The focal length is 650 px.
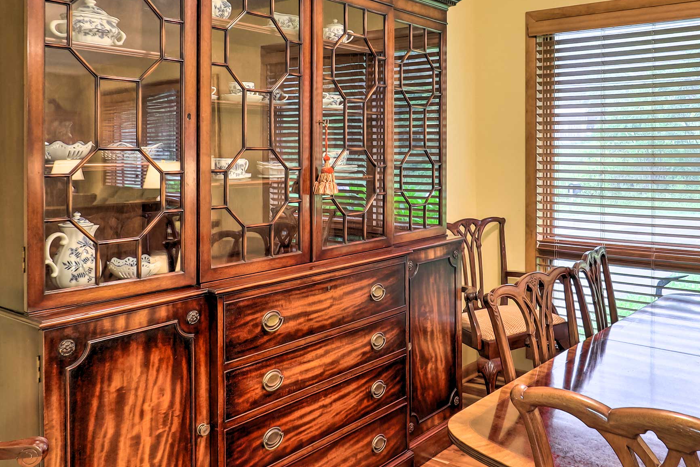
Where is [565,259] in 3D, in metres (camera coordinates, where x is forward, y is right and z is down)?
(3.73, 1.31, 0.15)

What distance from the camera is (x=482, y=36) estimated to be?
154 inches

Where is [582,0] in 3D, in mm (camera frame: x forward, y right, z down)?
(3426, 1344, -1342)

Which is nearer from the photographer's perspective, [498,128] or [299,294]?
[299,294]

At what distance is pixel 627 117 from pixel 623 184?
1.25ft

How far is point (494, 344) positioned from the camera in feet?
10.6

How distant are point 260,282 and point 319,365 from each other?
0.43 metres

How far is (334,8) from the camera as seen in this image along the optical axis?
2523mm

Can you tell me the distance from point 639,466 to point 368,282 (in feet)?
5.37

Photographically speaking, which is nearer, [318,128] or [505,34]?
[318,128]

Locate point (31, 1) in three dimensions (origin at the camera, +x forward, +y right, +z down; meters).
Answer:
(1.80, -0.80, -0.61)

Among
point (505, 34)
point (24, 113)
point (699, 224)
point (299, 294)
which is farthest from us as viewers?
point (505, 34)

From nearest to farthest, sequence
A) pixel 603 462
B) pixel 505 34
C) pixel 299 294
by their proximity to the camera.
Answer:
pixel 603 462, pixel 299 294, pixel 505 34

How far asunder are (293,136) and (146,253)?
670 millimetres

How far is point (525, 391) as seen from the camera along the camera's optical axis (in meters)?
1.03

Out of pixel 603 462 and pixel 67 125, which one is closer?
pixel 603 462

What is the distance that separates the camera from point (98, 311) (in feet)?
6.35

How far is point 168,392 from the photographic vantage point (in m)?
2.10

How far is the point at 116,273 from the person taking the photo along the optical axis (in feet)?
6.69

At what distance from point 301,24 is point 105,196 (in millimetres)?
927

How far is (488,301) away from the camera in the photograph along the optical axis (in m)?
1.97

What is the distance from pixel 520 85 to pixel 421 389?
75.2 inches

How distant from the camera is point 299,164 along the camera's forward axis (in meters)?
2.47
